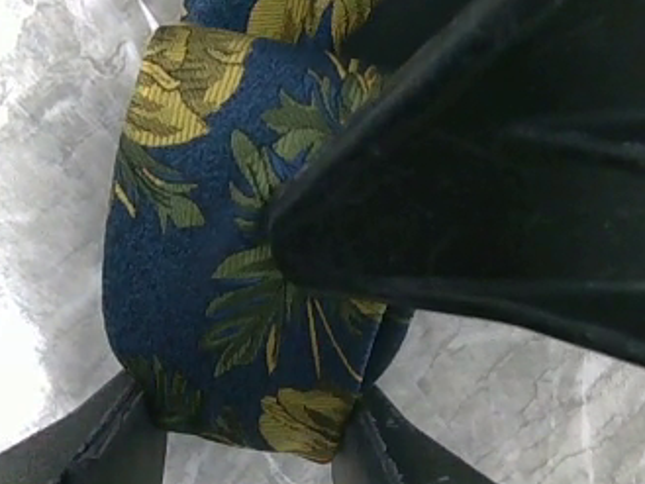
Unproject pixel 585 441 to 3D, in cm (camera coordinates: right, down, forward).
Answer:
(6.2, 4.8, 18.3)

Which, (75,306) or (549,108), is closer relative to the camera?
(549,108)

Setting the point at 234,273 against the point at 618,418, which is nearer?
the point at 234,273

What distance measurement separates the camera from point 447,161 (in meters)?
0.079

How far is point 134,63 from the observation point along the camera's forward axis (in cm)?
13.2

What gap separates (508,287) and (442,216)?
1.1cm

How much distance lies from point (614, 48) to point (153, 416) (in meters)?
0.090

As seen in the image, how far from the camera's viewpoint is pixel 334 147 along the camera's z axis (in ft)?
0.286

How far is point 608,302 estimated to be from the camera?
0.079m

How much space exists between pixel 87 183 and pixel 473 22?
0.086 meters

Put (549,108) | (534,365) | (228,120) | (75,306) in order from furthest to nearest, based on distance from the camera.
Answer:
1. (534,365)
2. (75,306)
3. (228,120)
4. (549,108)

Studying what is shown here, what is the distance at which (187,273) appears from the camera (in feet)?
0.352

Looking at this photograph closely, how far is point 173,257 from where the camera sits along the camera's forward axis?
0.349ft

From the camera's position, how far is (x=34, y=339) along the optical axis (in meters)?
0.143

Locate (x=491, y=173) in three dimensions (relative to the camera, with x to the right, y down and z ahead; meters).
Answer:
(0.017, -0.007, 0.078)

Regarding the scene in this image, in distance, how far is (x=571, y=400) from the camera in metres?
0.177

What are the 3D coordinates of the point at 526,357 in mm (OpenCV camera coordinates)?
(45, 26, 171)

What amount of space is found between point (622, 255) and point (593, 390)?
0.112 m

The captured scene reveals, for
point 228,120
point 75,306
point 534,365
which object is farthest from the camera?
point 534,365

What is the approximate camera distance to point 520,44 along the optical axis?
68mm

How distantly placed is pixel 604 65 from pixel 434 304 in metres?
0.035

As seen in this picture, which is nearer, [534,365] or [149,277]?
[149,277]

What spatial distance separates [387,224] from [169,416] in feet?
0.184
